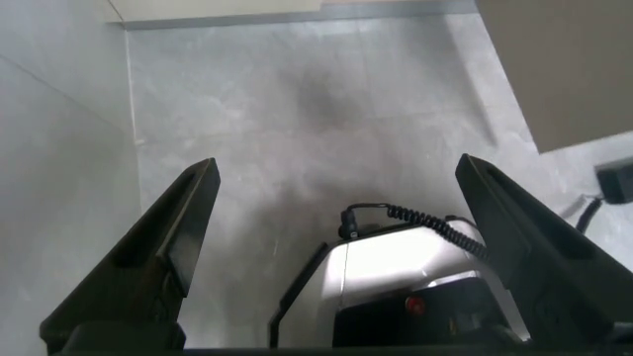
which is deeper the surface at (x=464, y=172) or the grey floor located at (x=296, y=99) grey floor located at (x=296, y=99)
